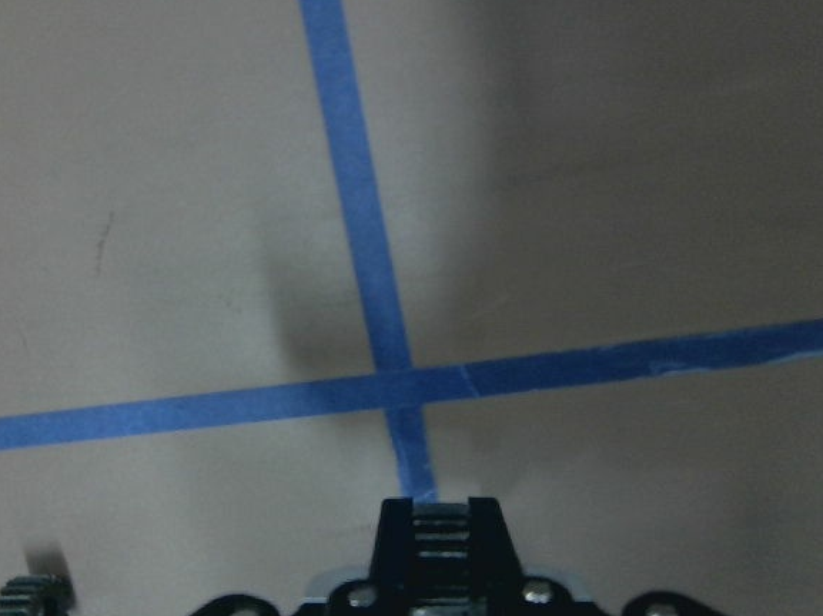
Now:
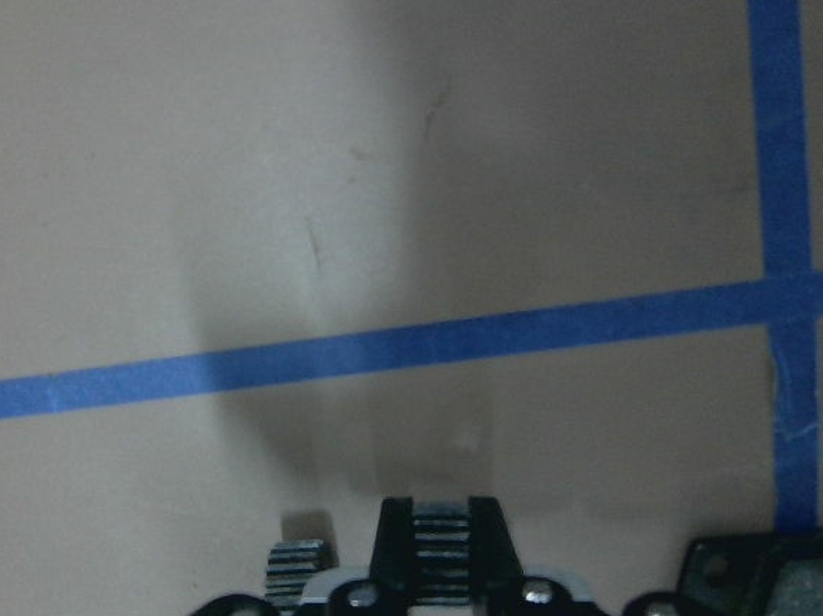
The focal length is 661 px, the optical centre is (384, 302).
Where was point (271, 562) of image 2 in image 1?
[3, 594]
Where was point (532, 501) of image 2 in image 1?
[217, 545]
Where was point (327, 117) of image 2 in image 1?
[21, 242]
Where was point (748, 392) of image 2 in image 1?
[375, 463]
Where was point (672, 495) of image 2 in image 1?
[326, 543]
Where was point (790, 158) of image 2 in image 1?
[383, 279]
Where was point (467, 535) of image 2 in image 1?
on the gripper
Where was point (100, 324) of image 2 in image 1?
out of view
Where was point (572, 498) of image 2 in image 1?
[248, 544]
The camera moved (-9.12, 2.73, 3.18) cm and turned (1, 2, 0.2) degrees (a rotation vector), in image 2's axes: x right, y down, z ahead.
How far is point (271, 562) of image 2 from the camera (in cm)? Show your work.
Match in image 1: (3, 594)
Lens distortion: small
Corrected for the turn = (3, 594) rotated by (-1, -2, -0.2) degrees = (-31, 616)
Shift in x = -31 - 271 = -302 px
Pixels from centre = -31 - 384 = -415 px
Depth = (focal length * move right - pixels from centre * move ahead) / shift = (661 * (-9.12) - (-415) * 3.18) / (-302) = (-6028.32 - (-1319.7)) / (-302) = -4708.62 / (-302) = 15.6 cm
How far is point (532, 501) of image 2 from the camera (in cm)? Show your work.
Match in image 1: (217, 545)
Lens distortion: small
Corrected for the turn = (217, 545) rotated by (-1, -2, -0.2) degrees = (192, 561)
Shift in x = 192 - 532 = -340 px
Pixels from centre = 192 - 384 = -192 px
Depth = (focal length * move right - pixels from centre * move ahead) / shift = (661 * (-9.12) - (-192) * 3.18) / (-340) = (-6028.32 - (-610.56)) / (-340) = -5417.76 / (-340) = 15.9 cm
